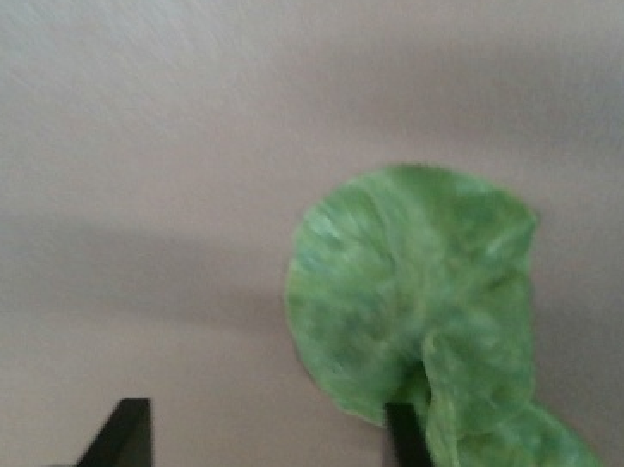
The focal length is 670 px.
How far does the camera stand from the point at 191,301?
0.241 meters

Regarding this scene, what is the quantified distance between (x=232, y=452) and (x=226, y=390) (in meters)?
0.026

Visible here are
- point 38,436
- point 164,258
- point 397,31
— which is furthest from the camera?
point 38,436

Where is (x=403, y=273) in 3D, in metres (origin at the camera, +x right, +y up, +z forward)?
(0.030, -0.013, 0.218)

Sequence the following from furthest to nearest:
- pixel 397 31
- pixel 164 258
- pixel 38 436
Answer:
1. pixel 38 436
2. pixel 164 258
3. pixel 397 31

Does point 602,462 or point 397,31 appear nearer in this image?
point 397,31

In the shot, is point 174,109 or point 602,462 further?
point 602,462

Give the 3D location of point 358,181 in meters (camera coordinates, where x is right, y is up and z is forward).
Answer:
(0.015, 0.018, 0.224)

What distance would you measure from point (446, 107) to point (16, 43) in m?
0.145

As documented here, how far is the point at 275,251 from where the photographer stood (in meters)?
0.234

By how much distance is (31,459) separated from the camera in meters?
0.263

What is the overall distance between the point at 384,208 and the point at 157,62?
8.9 cm

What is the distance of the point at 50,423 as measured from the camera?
25.8 cm

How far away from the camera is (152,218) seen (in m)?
0.233

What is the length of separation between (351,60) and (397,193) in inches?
1.80

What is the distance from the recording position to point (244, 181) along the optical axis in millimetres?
228

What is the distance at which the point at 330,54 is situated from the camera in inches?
8.44

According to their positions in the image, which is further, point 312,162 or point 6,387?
point 6,387

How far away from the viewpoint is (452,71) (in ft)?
0.700

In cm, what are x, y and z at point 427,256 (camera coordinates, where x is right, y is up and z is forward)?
(3.7, -0.7, 21.5)

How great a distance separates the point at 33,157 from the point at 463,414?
17.0 centimetres

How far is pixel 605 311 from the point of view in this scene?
23.2 cm

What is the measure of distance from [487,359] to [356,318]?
0.044 metres
